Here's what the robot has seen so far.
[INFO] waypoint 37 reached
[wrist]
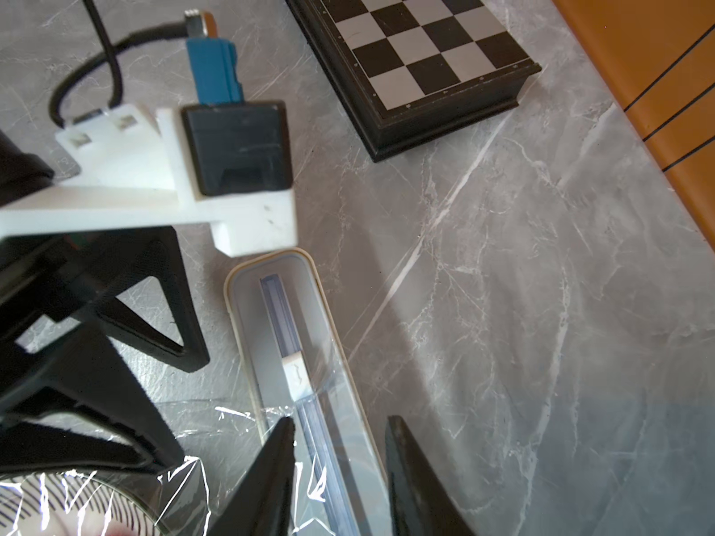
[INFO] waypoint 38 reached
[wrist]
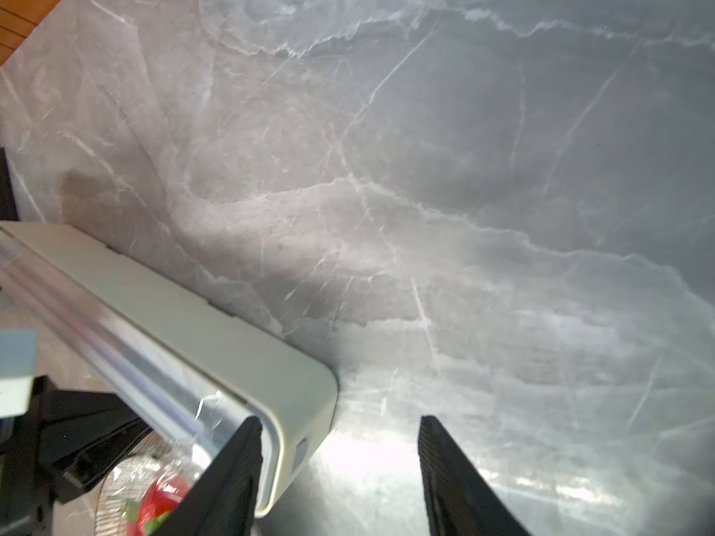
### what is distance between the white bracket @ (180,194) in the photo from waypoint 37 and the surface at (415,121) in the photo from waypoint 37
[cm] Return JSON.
{"result_cm": 22.3}

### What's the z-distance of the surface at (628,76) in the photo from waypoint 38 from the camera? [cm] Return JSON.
{"result_cm": 12.7}

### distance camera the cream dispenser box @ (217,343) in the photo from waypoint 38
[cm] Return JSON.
{"result_cm": 17.8}

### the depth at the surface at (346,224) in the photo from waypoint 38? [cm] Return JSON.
{"result_cm": 18.1}

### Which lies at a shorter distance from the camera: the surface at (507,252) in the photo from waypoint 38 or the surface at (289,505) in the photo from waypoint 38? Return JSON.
{"result": "surface at (507,252) in the photo from waypoint 38"}

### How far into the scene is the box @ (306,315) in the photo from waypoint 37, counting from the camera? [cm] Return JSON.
{"result_cm": 16.3}

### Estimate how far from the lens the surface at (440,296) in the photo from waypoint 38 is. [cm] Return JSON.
{"result_cm": 16.1}

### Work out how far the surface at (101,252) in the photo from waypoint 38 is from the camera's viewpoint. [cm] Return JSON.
{"result_cm": 26.4}

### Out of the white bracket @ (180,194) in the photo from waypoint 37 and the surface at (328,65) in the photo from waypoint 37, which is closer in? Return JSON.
{"result": "white bracket @ (180,194) in the photo from waypoint 37"}

